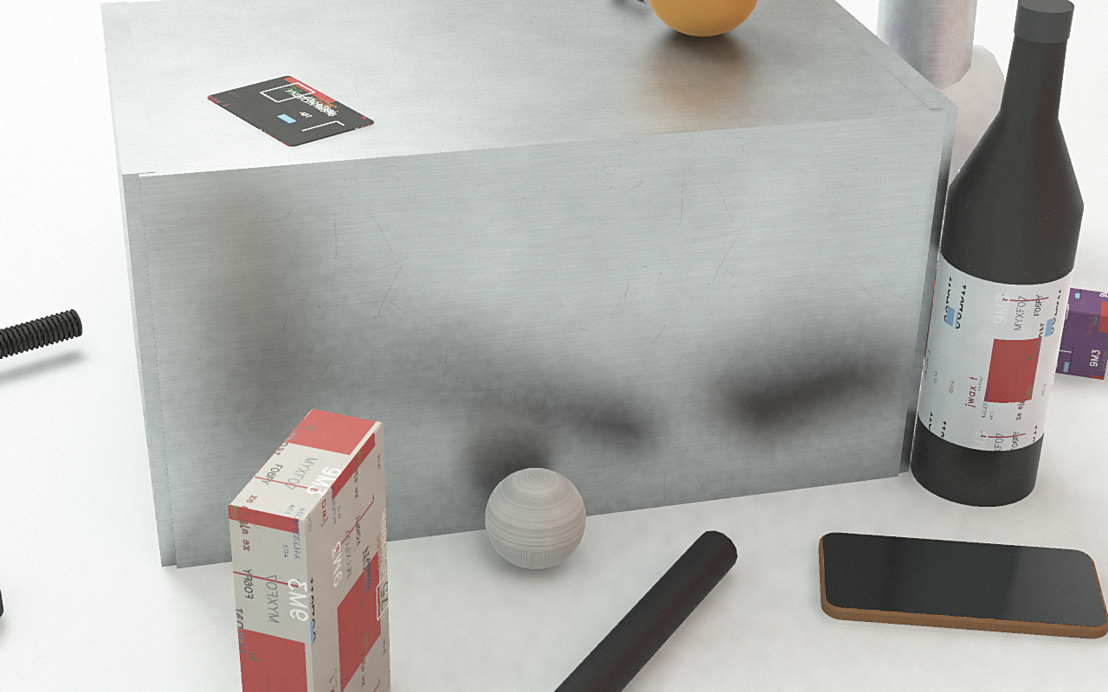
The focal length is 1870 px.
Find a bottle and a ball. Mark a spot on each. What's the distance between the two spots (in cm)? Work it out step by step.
Bottle: at (1002, 284), depth ≈ 104.7 cm
Ball: at (535, 518), depth ≈ 102.1 cm
Difference in the image plane ≈ 29.2 cm
Depth difference = 104.7 − 102.1 = 2.6 cm
Straight-line distance = √(difference in the image plane² + depth difference²) = √(29.2² + 2.6²) = 29.3 cm
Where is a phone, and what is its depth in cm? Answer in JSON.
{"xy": [961, 586], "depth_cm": 103.7}
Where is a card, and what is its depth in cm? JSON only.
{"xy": [290, 111], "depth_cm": 100.7}
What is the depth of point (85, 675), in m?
0.967
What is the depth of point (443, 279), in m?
1.002
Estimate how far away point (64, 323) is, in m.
1.243
